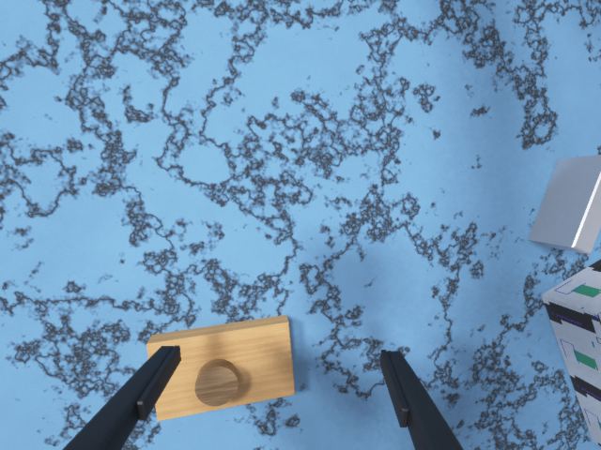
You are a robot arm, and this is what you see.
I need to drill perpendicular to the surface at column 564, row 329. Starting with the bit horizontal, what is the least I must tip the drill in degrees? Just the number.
0
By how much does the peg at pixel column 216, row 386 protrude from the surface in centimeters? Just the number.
0.8
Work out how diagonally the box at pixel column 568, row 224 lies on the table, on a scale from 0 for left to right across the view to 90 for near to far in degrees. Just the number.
70
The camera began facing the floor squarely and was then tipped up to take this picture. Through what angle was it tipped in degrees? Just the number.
12
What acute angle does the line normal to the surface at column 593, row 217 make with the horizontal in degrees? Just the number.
90
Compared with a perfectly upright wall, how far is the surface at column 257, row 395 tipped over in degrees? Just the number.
90
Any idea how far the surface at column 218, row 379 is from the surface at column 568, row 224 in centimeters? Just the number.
21.9
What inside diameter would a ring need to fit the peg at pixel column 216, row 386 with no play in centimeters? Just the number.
2.2
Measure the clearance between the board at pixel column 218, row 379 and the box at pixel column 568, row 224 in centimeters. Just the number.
16.7
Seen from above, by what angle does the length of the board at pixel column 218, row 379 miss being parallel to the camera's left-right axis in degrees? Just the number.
5
